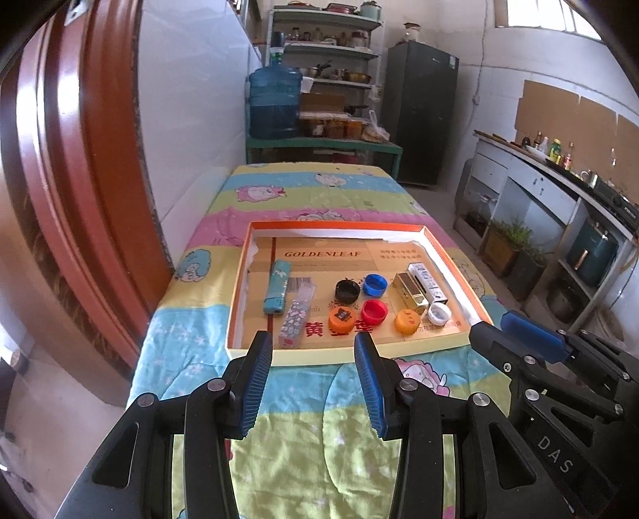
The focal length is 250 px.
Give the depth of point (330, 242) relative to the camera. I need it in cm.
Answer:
39.9 centimetres
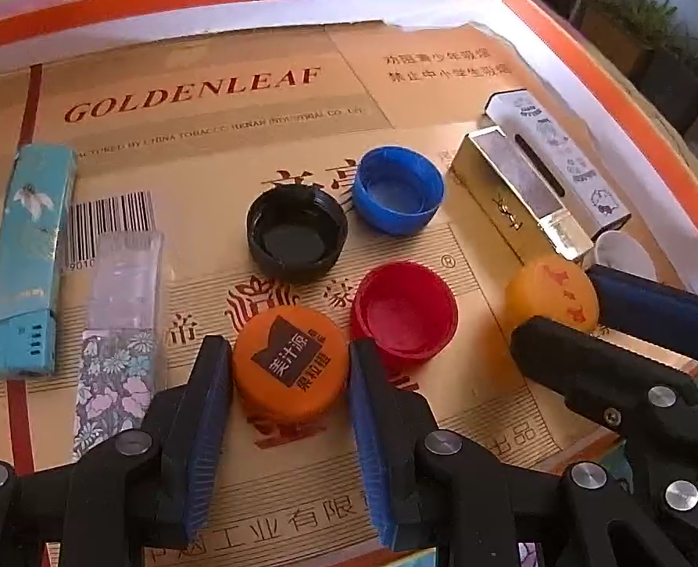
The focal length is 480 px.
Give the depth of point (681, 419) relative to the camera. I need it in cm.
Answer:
8.1 centimetres
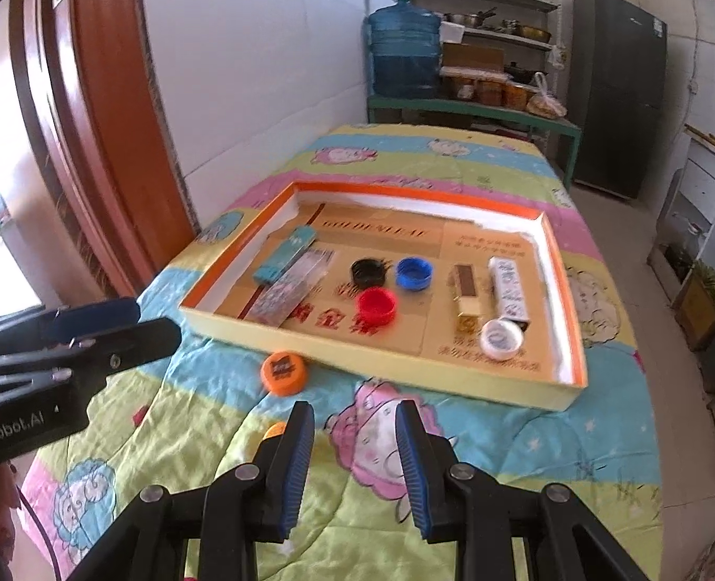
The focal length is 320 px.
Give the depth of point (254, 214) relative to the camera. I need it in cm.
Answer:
39.9 centimetres
